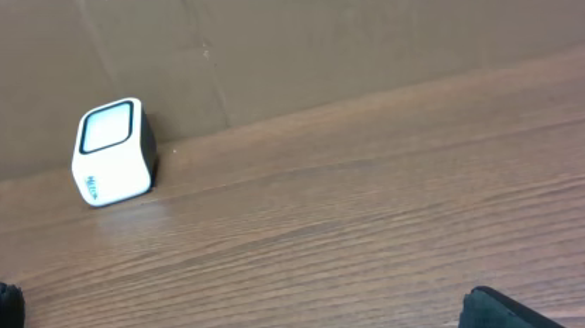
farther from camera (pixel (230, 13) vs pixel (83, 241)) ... pixel (230, 13)
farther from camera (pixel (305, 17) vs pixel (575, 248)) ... pixel (305, 17)
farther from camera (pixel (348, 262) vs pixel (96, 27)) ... pixel (96, 27)
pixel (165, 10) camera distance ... 22.5 inches
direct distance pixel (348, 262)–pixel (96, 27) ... 18.1 inches
